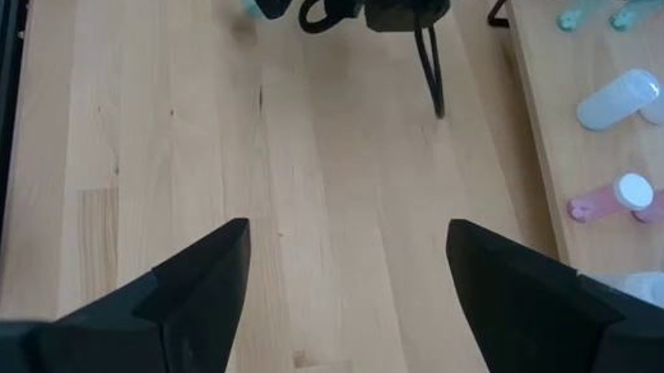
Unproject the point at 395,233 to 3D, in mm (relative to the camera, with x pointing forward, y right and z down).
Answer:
(398, 60, 44)

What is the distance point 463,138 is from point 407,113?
0.064 meters

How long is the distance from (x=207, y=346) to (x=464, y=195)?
1.240ft

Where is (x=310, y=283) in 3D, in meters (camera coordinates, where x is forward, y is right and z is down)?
(0.371, -0.019, 0.085)

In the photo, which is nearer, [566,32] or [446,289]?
[446,289]

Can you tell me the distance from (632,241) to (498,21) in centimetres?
28.3

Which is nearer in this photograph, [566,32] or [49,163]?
[49,163]

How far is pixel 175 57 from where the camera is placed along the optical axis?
0.418 m

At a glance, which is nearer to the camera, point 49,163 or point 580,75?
point 49,163

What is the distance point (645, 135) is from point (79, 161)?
0.547 meters

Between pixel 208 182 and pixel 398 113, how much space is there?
207 millimetres

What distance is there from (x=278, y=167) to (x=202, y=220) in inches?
3.42

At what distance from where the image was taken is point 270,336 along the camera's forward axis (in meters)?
0.352

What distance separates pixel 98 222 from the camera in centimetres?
35.7

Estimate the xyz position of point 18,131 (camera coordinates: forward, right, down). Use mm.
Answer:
(370, -293, -51)

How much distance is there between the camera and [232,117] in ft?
1.337

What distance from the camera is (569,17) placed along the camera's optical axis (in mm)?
438

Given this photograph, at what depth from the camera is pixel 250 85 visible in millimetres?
422

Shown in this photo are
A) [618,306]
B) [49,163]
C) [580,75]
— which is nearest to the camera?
[618,306]

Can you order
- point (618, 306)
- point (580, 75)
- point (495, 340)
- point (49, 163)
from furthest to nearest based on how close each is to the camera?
point (580, 75)
point (49, 163)
point (495, 340)
point (618, 306)

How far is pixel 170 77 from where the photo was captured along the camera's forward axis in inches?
16.16

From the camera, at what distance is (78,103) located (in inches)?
15.23

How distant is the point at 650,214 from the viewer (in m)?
0.377
